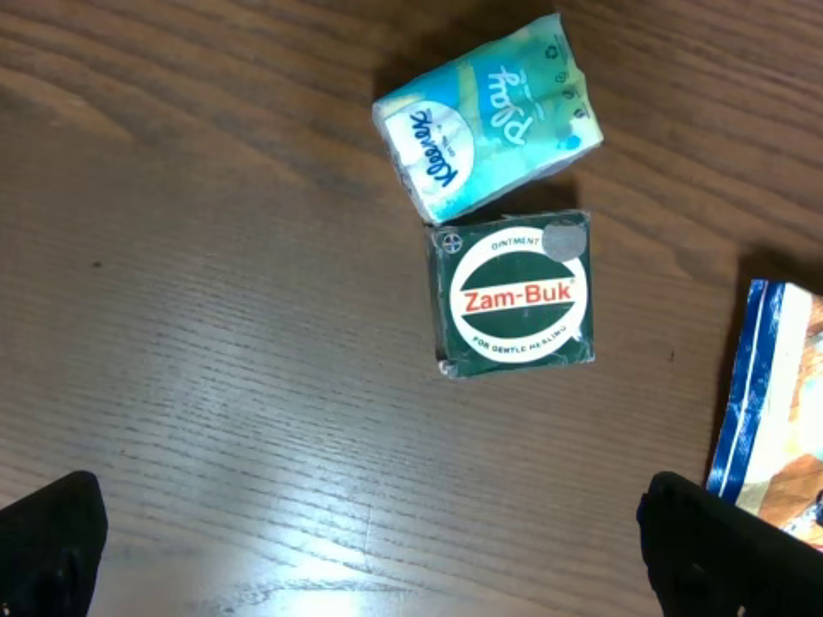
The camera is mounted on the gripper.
**In this view, is the teal tissue pack located to the right of the fingertips?**
yes

**can you tell me if the teal tissue pack is down or up from the green Zam-Buk box at <510, 268> in the picture?**
up

**Which sideways direction should the gripper take to line up with the green Zam-Buk box at <510, 268>?**
right

**Along the gripper's pointing axis, does a displacement of 20 centimetres leave the fingertips short of the plane level with the teal tissue pack?**
no

